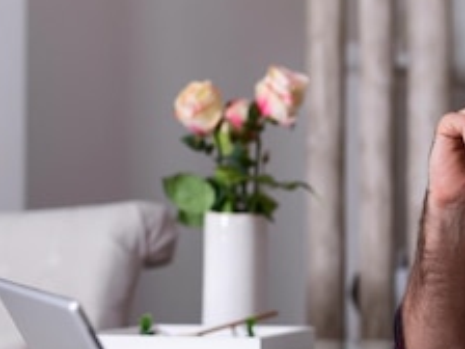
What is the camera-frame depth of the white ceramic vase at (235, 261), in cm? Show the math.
Opposite edges: (237, 213), (232, 321)
Real span across the view: about 19.3 cm
Span in pixels = sqrt((237 - 232)^2 + (321 - 213)^2) = 108 px
Focal length: about 1340 px
Distance = focal length * real span / span in pixels = 1340 * 19.3 / 108 = 239.5 cm
